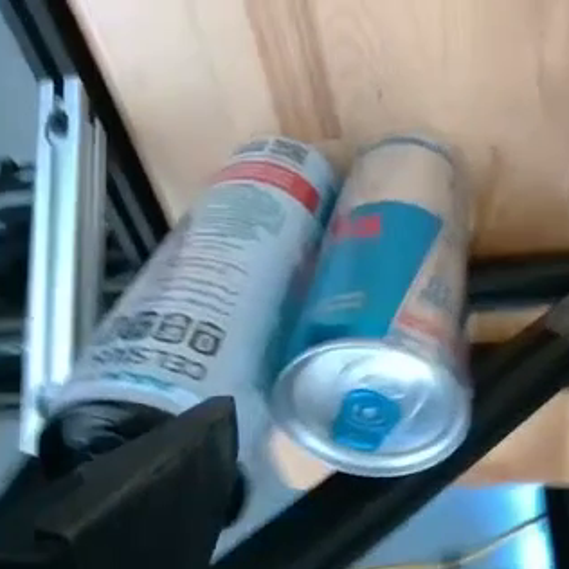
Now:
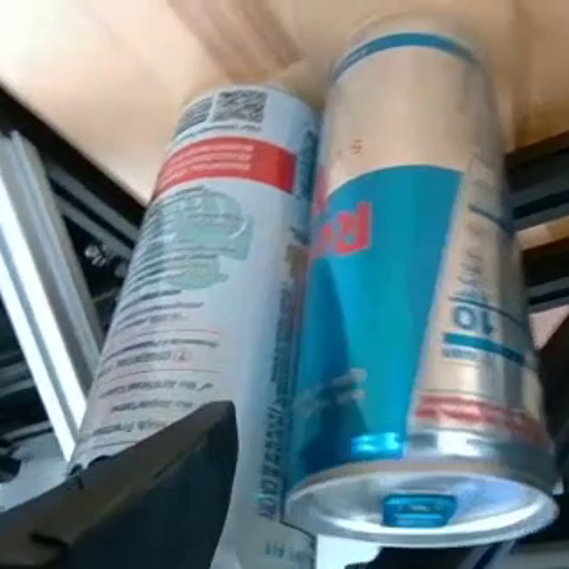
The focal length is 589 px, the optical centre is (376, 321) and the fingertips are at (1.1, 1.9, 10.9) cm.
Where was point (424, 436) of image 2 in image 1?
[398, 340]
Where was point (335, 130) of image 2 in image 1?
[360, 178]
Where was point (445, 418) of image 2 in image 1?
[416, 330]
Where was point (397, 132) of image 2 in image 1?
[403, 187]
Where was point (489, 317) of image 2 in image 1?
[449, 295]
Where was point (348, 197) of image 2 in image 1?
[365, 210]
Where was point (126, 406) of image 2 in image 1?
[174, 288]
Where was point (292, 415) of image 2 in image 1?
[295, 326]
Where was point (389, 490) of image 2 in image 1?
[357, 384]
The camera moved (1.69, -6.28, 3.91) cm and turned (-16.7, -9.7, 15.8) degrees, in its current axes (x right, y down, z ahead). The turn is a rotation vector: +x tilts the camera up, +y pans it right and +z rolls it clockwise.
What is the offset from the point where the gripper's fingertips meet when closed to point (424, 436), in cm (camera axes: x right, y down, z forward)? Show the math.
Match in image 1: (398, 340)
Lens distortion: small
Corrected for the turn = (398, 340) rotated by (16.7, 9.7, -15.8) degrees = (482, 144)
Disparity in y = 144 - 436 = -292 px
Pixels from centre = 144 - 321 = -177 px
Depth = (focal length · move down - pixels from centre · move ahead) / disparity = (589 · (-6.28) - (-177) · 3.91) / (-292) = (-3698.92 - (-692.07)) / (-292) = -3006.85 / (-292) = 10.3 cm
Right of the camera = (x - centre x) · depth / focal length = (424 - 376) · 10.3 / 589 = 0.8 cm
Down from the camera = (y - centre y) · depth / focal length = (436 - 321) · 10.3 / 589 = 2.0 cm
From the fingertips = (right, down, depth) - fingertips = (0.8, 2.0, 10.3) - (1.1, 1.9, 10.9) = (-0.3, 0.1, -0.6) cm
If I closed now, would that point be between the fingertips? yes
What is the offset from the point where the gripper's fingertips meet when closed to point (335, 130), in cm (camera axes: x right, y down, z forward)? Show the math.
Match in image 1: (360, 178)
Lens distortion: small
Corrected for the turn = (360, 178) rotated by (16.7, 9.7, -15.8) degrees = (395, -26)
Disparity in y = -26 - 130 = -156 px
Pixels from centre = -26 - 321 = -347 px
Depth = (focal length · move down - pixels from centre · move ahead) / disparity = (589 · (-6.28) - (-347) · 3.91) / (-156) = (-3698.92 - (-1356.77)) / (-156) = -2342.15 / (-156) = 15.0 cm
Right of the camera = (x - centre x) · depth / focal length = (335 - 376) · 15.0 / 589 = -1.0 cm
Down from the camera = (y - centre y) · depth / focal length = (130 - 321) · 15.0 / 589 = -4.9 cm
From the fingertips = (right, down, depth) - fingertips = (-1.0, -4.9, 15.0) - (1.1, 1.9, 10.9) = (-2.1, -6.8, 4.1) cm
If I closed now, would that point be between the fingertips? no
